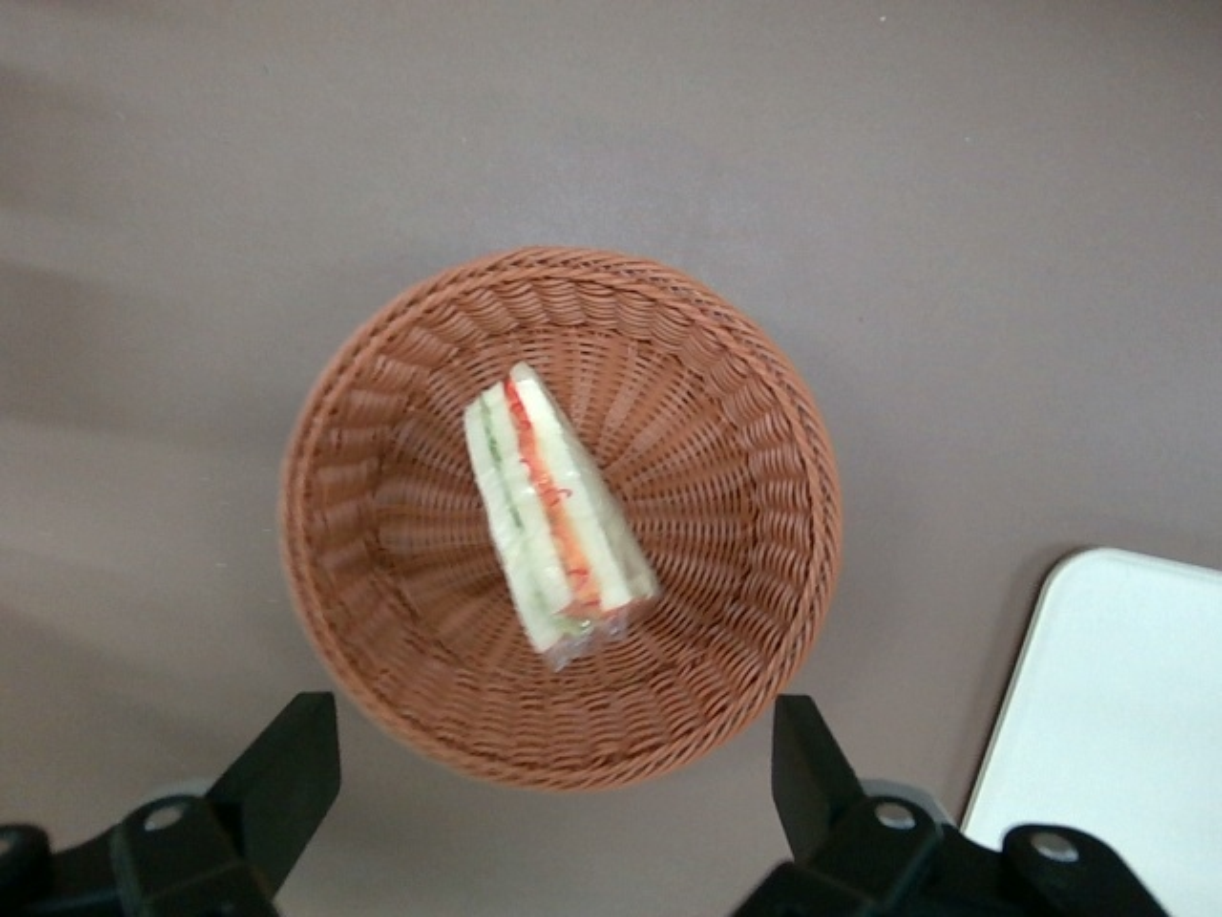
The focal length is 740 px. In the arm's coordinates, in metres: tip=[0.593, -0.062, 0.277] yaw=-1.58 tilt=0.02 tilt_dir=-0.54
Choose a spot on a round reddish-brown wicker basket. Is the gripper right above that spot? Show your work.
Round reddish-brown wicker basket: at (697, 421)
Spot straight below the gripper: (582, 530)
Gap right in the picture ≈ 0.064 m
Gap up in the picture ≈ 0.040 m
Picture right, in the arm's axes = (cos(yaw), sin(yaw)) = (cos(-1.58), sin(-1.58)) = (-0.009, -1.000)
Picture up, in the arm's axes = (-sin(yaw), cos(yaw)) = (1.000, -0.009)
Move = gap right × picture right + gap up × picture up = 0.064 × (-0.009, -1.000) + 0.040 × (1.000, -0.009) = (0.039, -0.064) m
New position = tip + move = (0.593, -0.062) + (0.039, -0.064) = (0.632, -0.126) m
Distance to move = √(0.039² + (-0.064)²) = 0.075 m
Lined up (within 0.02 m)? 0.075 ≥ 0.02, so no
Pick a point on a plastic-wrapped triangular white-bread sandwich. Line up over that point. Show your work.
Plastic-wrapped triangular white-bread sandwich: at (575, 564)
Spot straight below the gripper: (582, 530)
Gap right in the picture ≈ -0.003 m
Gap up in the picture ≈ -0.014 m
Picture right, in the arm's axes = (cos(yaw), sin(yaw)) = (cos(-1.58), sin(-1.58)) = (-0.009, -1.000)
Picture up, in the arm's axes = (-sin(yaw), cos(yaw)) = (1.000, -0.009)
Move = gap right × picture right + gap up × picture up = -0.003 × (-0.009, -1.000) + (-0.014) × (1.000, -0.009) = (-0.014, 0.003) m
New position = tip + move = (0.593, -0.062) + (-0.014, 0.003) = (0.579, -0.059) m
Distance to move = √((-0.014)² + 0.003²) = 0.014 m
Lined up before moving (within 0.02 m)? 0.014 < 0.02, so yes
